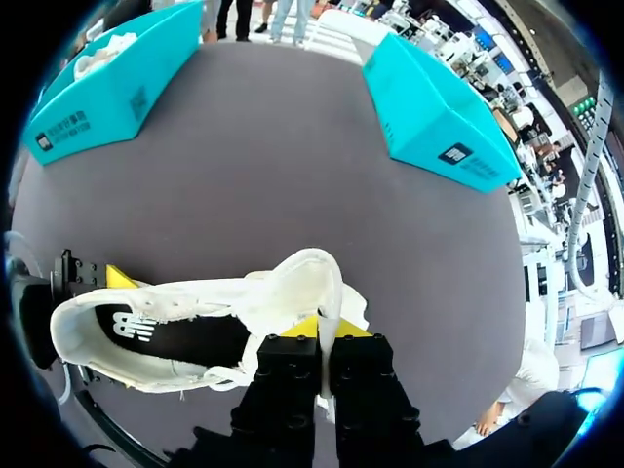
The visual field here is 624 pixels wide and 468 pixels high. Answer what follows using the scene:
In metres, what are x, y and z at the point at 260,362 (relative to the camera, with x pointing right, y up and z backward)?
(-0.027, -0.051, -0.071)

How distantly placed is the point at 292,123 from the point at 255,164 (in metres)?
0.092

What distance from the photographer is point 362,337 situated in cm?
8.6

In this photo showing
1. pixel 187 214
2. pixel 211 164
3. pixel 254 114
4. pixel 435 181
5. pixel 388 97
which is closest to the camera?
pixel 187 214

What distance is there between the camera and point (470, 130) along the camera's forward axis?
0.220m

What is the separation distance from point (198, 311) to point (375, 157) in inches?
12.30

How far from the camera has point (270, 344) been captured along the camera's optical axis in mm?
79

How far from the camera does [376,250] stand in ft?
0.856

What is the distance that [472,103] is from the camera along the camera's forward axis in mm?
415

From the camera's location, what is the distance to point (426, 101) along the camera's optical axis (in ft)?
0.719

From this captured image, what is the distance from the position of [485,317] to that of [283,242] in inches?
17.54

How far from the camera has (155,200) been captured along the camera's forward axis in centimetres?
17.4

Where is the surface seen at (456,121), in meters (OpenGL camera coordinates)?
(0.183, 0.166, -0.209)

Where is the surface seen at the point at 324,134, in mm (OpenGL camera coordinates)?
(-3, 157, -277)

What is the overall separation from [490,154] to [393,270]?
297 millimetres

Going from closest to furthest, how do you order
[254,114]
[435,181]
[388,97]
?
[254,114], [388,97], [435,181]

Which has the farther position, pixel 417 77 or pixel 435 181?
pixel 435 181

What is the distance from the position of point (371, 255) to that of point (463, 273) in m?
0.217

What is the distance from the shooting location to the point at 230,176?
0.214 meters

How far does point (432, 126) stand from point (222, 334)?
0.354 m

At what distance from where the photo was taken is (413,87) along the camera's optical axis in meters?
0.234

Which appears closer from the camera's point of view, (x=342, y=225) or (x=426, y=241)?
(x=342, y=225)

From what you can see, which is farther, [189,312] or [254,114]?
[254,114]
